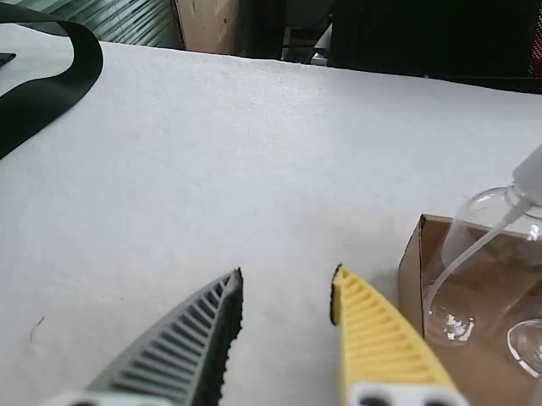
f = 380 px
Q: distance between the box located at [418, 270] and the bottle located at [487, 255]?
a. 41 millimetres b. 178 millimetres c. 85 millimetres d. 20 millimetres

a. 41 millimetres

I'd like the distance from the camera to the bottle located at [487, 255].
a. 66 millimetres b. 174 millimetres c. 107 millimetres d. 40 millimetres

b. 174 millimetres

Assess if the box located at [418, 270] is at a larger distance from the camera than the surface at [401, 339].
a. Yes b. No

a. Yes

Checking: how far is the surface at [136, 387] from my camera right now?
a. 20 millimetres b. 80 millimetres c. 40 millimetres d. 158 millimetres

b. 80 millimetres

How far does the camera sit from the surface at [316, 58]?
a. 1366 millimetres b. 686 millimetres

b. 686 millimetres

